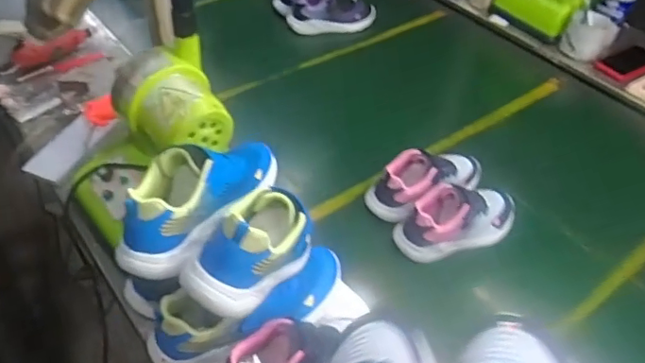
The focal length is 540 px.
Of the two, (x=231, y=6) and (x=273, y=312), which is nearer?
(x=273, y=312)

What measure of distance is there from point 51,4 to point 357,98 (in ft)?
3.656

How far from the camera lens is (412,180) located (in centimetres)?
85.9

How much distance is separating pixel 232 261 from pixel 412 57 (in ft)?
3.394

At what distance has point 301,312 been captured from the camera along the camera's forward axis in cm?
69.7

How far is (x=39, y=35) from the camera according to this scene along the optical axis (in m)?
0.563

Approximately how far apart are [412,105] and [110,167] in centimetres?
93.1

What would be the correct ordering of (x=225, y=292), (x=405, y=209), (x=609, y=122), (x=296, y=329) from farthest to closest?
1. (x=609, y=122)
2. (x=405, y=209)
3. (x=296, y=329)
4. (x=225, y=292)

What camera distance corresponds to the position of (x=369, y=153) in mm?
1641

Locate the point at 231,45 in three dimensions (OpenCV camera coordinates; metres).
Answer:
(-0.226, -0.337, 1.322)

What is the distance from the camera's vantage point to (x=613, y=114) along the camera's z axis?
1195 mm

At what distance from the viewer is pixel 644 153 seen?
123.1cm

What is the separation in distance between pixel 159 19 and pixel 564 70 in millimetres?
871

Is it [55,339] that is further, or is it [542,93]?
[55,339]

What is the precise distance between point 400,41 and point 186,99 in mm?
882

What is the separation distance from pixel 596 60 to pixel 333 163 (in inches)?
31.98

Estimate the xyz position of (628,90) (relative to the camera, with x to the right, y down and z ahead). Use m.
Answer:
(0.608, -0.183, 1.113)

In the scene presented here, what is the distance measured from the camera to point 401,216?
2.781 ft

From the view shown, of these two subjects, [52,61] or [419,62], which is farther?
[419,62]

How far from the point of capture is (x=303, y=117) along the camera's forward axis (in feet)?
5.586

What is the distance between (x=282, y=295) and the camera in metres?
0.676

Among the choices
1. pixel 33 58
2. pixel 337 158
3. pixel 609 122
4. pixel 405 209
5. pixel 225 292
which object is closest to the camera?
pixel 225 292

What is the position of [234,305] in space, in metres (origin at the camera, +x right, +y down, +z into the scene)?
(-0.092, 0.128, 0.566)
